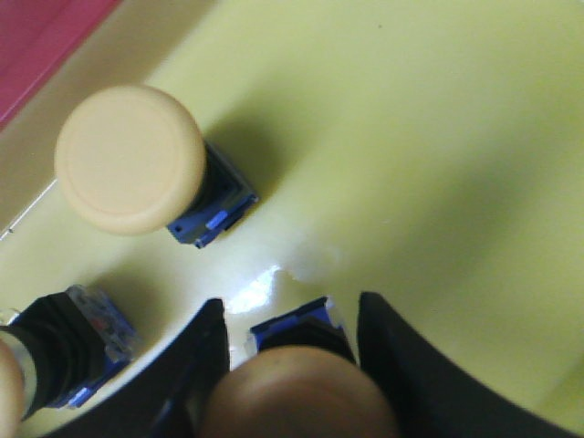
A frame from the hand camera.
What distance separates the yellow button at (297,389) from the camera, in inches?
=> 3.1 inches
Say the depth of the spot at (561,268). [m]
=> 0.178 metres
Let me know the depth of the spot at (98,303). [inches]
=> 7.2 inches
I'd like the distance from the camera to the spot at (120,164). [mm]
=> 118 millimetres
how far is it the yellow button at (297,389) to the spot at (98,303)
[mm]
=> 130 millimetres
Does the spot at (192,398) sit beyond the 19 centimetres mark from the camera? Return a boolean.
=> False
